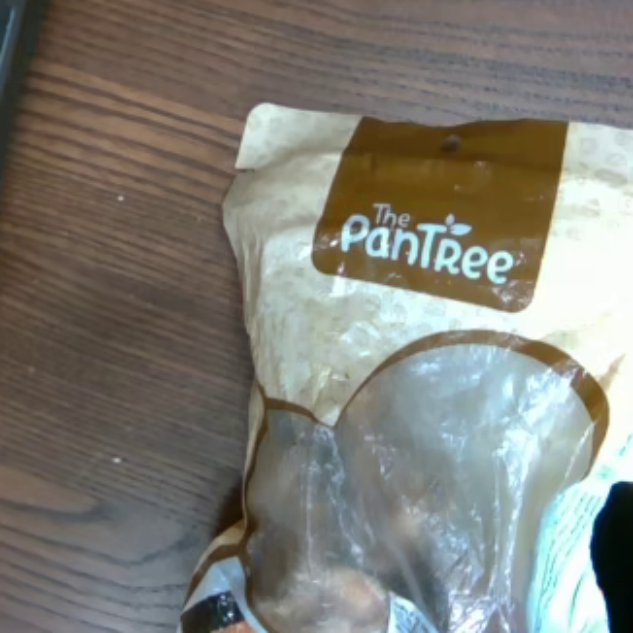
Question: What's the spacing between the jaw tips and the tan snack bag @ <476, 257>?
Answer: 5.1 inches.

